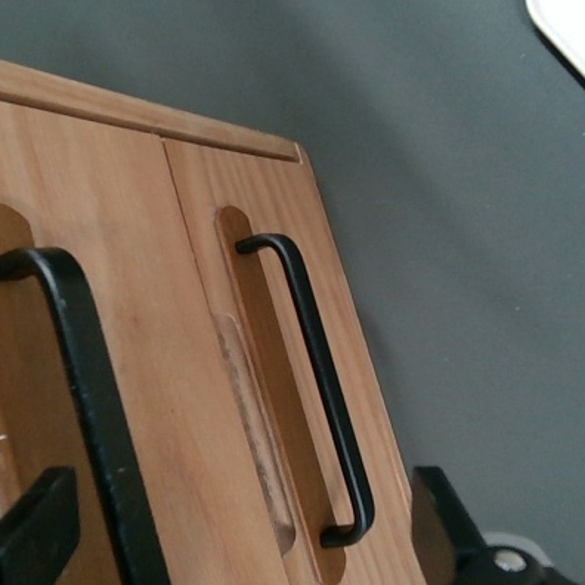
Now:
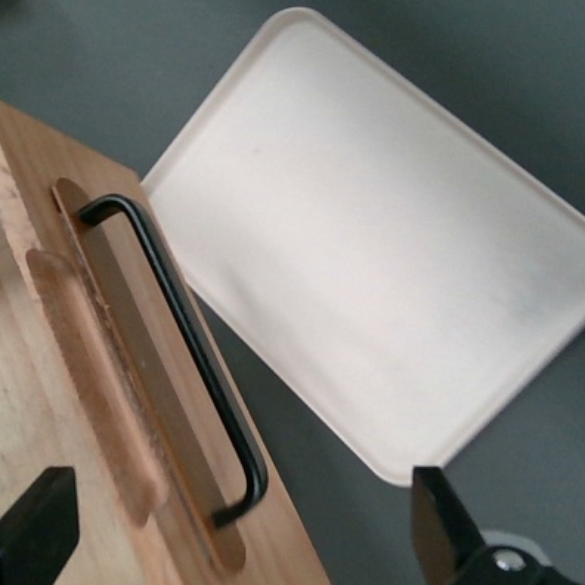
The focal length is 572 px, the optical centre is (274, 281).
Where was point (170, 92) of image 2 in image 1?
out of view
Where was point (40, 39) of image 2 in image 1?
out of view
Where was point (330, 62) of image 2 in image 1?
out of view
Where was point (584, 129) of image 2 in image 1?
out of view
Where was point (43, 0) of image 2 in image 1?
out of view
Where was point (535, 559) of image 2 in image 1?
on the gripper
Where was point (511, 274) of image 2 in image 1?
out of view
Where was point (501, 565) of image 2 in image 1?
on the gripper
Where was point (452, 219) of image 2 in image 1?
out of view
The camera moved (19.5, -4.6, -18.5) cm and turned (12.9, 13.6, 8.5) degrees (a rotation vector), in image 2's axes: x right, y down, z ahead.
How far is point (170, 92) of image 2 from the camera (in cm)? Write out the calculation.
Same point in image 1: out of view, so can't triangulate
Estimated depth ~ 56.9 cm
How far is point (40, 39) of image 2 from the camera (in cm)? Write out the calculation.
Same point in image 1: out of view, so can't triangulate
Estimated depth ~ 61.8 cm
